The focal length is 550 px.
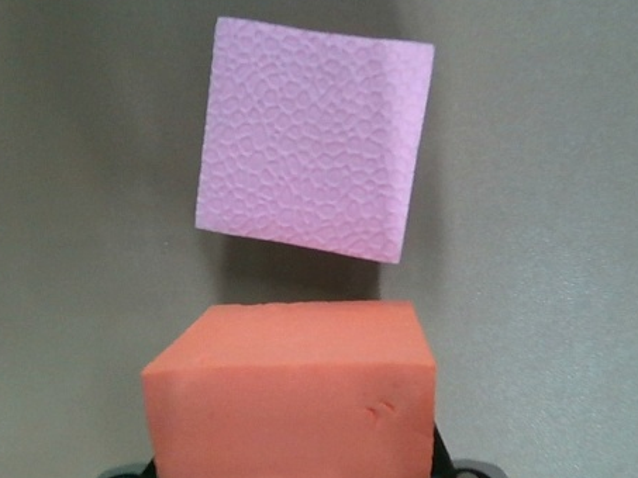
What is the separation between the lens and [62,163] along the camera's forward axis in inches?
9.16

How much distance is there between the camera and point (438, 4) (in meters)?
0.195

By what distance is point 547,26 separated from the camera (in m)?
0.189

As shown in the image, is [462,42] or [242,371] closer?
[242,371]

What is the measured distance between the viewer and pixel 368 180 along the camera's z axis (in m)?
0.148

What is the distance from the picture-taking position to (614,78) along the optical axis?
18.8 cm

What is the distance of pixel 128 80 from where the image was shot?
0.221 m

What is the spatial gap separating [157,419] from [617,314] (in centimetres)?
17.0

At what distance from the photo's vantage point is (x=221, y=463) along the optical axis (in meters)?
0.115

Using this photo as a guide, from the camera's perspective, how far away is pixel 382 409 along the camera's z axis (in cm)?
11.3

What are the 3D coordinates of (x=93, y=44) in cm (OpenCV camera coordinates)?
(-9.1, -7.9, 22.2)

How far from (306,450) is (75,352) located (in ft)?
0.553

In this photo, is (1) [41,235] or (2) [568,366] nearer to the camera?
(2) [568,366]

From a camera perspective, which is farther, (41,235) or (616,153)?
(41,235)

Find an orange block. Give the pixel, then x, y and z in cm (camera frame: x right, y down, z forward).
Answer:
(293, 436), at (-0.5, 4.1, 11.4)

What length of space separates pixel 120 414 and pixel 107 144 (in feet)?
0.389

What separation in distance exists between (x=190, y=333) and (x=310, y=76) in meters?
0.074

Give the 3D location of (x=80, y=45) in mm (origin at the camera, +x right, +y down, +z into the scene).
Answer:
(-96, -79, 223)
